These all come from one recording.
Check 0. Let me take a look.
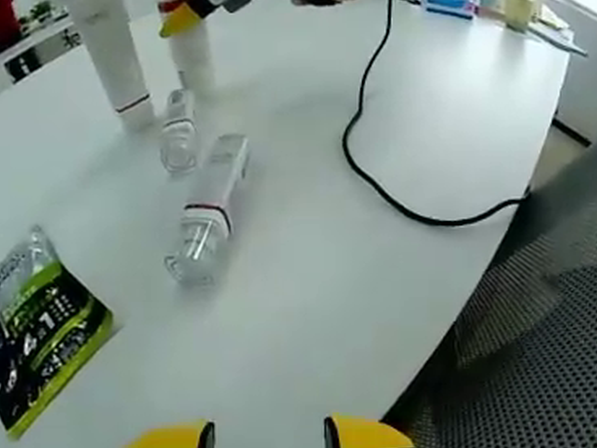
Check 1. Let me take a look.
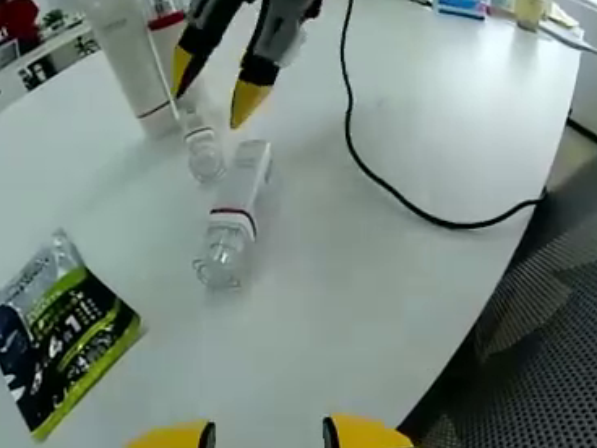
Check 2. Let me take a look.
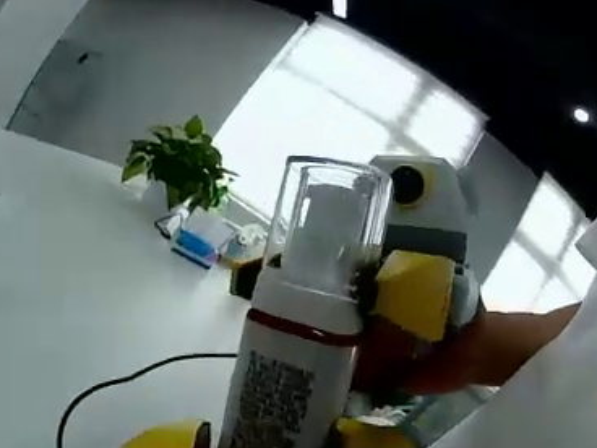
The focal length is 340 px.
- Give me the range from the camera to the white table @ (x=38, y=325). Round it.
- 0.30 meters
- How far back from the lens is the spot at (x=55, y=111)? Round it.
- 2.52 meters
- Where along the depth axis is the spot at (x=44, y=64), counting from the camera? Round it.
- 2.52 meters
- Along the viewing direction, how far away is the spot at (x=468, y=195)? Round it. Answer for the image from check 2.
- 0.19 meters
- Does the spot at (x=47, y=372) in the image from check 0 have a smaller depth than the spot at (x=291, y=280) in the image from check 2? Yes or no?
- no
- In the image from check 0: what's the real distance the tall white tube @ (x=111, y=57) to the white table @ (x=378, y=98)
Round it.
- 0.28 meters
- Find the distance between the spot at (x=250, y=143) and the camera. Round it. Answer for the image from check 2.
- 2.60 meters
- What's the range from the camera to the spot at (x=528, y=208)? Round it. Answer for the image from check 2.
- 2.52 meters
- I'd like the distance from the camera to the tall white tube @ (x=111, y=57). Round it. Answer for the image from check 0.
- 0.27 meters
